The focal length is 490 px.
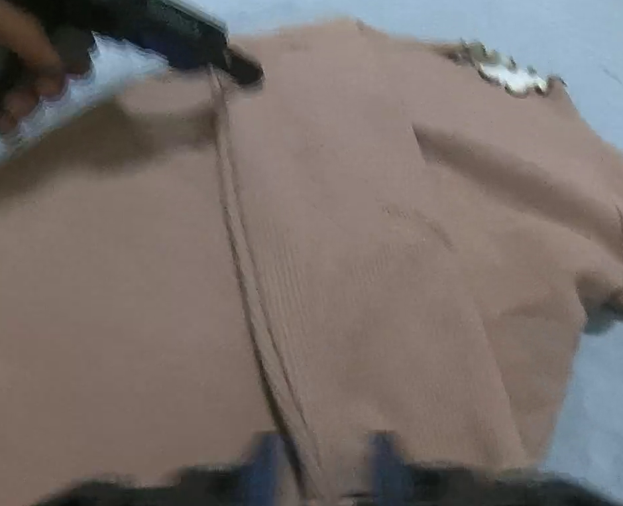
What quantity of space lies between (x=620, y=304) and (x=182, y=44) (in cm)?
26.9

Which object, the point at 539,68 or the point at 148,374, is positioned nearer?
the point at 148,374

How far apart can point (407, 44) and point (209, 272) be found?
0.965ft

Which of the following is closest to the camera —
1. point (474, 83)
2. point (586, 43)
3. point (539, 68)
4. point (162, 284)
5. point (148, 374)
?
point (148, 374)

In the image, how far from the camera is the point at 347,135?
26.9 centimetres

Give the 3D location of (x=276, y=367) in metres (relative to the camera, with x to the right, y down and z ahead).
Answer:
(-0.012, 0.039, 0.166)

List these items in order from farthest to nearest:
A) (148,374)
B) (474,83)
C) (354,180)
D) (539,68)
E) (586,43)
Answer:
(586,43), (539,68), (474,83), (354,180), (148,374)

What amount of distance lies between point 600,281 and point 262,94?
0.221 m

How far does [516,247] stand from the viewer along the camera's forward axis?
0.718 feet

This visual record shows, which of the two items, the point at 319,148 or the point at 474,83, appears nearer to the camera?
the point at 319,148

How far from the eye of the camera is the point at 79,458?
0.156m

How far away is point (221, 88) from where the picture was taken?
306 mm

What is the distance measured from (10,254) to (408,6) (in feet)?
1.565

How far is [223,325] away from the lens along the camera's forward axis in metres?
0.195

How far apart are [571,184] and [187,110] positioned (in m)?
0.236

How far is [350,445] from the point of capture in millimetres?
144

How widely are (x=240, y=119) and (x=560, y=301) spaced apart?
19.8 cm

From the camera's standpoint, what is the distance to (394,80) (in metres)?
0.332

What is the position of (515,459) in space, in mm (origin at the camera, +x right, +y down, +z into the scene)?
(64, 62, 134)

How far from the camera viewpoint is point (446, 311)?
0.569ft

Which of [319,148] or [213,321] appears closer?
[213,321]

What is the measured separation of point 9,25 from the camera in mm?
202

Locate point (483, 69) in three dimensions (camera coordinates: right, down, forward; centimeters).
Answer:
(14.1, -15.8, 37.8)
